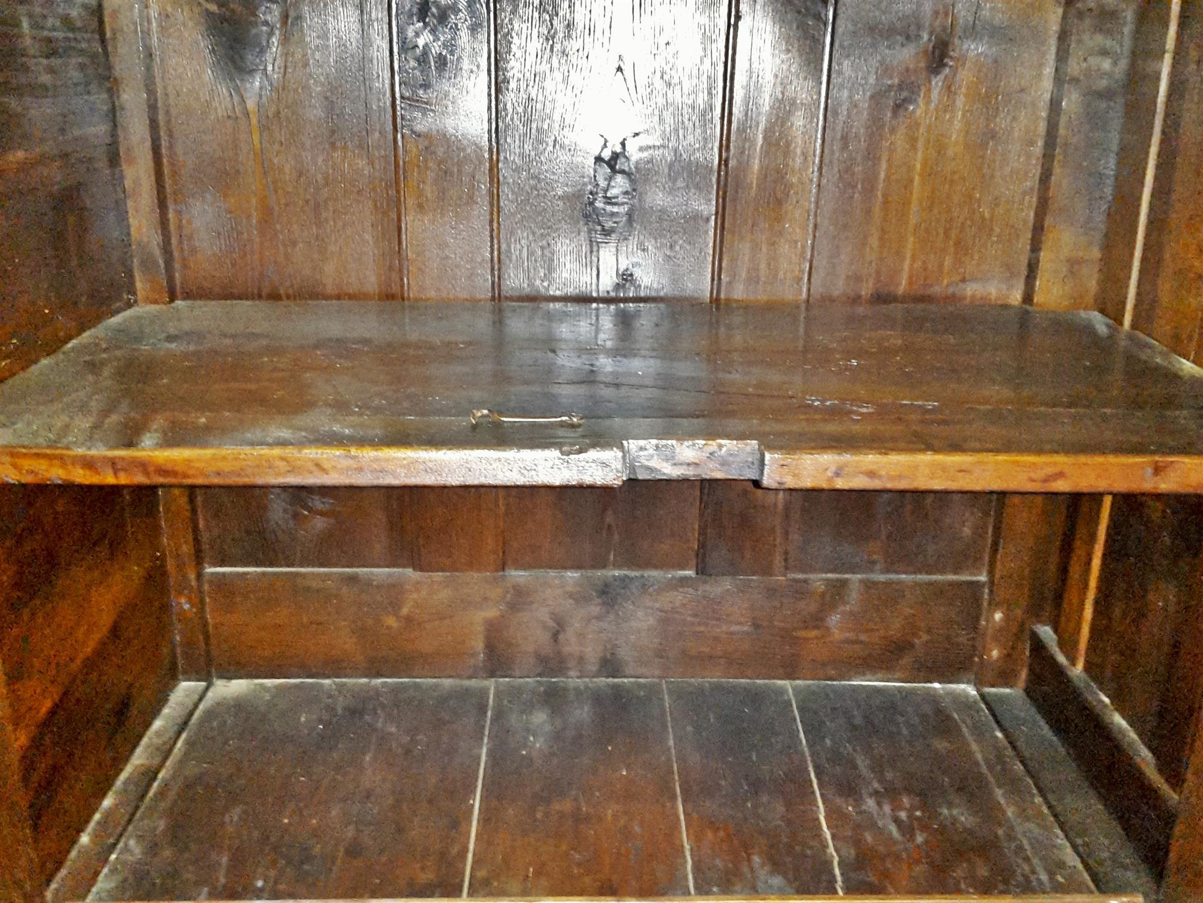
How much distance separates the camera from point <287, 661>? It's 1.67 metres away.
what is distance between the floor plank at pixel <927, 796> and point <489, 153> 0.67 metres
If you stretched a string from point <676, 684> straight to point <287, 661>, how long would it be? 0.37 metres or so.
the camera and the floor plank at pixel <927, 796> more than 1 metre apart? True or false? True
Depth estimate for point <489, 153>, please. Around 1.51 metres.
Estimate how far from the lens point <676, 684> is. It's about 1.68 metres away.
